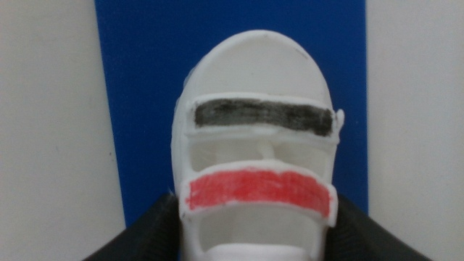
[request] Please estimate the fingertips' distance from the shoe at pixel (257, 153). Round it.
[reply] ~0.04 m
